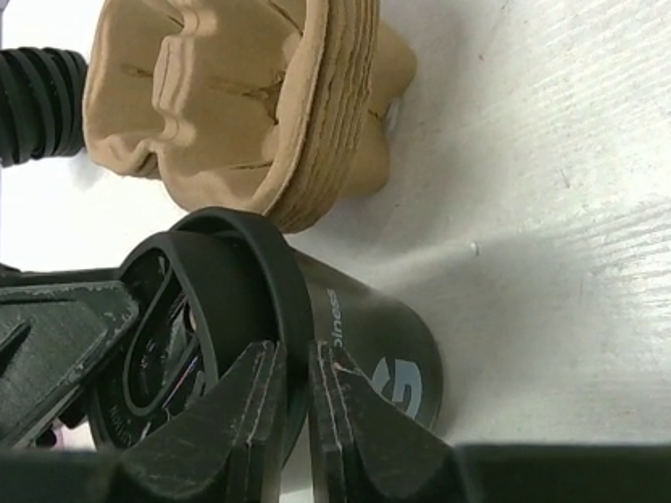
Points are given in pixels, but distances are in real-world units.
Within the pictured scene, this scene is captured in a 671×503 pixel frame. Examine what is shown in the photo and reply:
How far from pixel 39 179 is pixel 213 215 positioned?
22.24 inches

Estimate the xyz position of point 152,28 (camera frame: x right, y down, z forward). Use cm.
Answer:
(-10.0, -12.2, 34.2)

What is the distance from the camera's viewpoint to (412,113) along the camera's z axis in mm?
250

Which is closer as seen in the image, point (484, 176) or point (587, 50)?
point (587, 50)

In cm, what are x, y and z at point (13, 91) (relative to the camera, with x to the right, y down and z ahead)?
(-24.5, -12.2, 46.9)

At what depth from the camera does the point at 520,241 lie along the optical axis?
0.684 ft

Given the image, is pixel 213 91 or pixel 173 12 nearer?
pixel 213 91

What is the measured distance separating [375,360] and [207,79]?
0.482ft

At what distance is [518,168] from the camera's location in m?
0.211

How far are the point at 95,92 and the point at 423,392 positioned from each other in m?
0.256

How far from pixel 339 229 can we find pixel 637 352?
13.4 centimetres

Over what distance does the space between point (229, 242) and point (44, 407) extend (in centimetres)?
7.4

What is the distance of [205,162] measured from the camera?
0.272 metres

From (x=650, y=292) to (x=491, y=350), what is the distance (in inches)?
2.17

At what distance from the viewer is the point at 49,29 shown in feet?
2.178

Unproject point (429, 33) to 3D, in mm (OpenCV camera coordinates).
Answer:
(36, -84, 245)

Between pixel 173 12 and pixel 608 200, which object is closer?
pixel 608 200

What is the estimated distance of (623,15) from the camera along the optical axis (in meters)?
0.187

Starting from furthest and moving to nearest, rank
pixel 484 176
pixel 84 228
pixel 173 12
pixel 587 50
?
pixel 84 228 > pixel 173 12 > pixel 484 176 > pixel 587 50

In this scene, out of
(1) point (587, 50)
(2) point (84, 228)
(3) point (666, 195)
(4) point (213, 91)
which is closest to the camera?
(3) point (666, 195)

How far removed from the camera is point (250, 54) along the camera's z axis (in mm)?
272

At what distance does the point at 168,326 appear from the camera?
178 mm

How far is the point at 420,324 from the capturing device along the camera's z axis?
226 millimetres
